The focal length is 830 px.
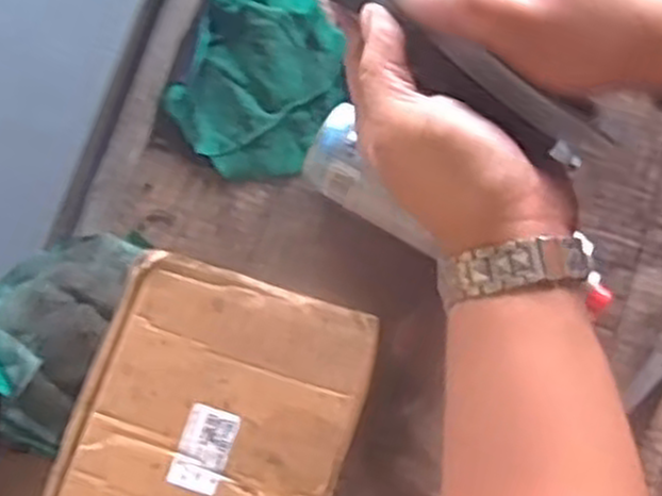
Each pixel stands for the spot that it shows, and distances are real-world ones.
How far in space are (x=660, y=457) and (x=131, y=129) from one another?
0.434 metres

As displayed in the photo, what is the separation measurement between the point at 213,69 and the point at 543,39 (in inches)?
13.90

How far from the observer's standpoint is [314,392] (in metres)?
0.516

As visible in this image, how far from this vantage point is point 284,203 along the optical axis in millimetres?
622

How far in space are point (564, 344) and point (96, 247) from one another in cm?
37.8

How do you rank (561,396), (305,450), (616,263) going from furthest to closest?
1. (616,263)
2. (305,450)
3. (561,396)

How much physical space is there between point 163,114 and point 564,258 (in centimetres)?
38.2

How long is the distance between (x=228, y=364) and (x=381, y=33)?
0.255 metres

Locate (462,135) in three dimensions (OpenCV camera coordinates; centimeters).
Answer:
(5.2, -4.4, 32.5)

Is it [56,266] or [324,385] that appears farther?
[56,266]

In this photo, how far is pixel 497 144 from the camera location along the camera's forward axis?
32.7 cm

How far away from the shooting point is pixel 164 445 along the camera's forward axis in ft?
1.698

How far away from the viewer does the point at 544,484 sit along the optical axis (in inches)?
11.98

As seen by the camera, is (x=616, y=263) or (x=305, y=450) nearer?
(x=305, y=450)

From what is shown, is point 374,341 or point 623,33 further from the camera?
point 374,341

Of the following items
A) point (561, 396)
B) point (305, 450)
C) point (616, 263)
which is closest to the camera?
point (561, 396)

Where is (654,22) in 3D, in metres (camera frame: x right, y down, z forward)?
(0.130, -0.091, 0.327)

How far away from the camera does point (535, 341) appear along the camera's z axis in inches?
12.55

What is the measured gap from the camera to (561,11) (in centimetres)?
32.1

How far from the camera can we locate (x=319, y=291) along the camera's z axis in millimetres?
590

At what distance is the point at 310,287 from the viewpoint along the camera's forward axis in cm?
59.3

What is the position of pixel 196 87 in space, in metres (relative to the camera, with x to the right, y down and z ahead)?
(-0.098, -0.117, 0.624)

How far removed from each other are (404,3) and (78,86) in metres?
1.450
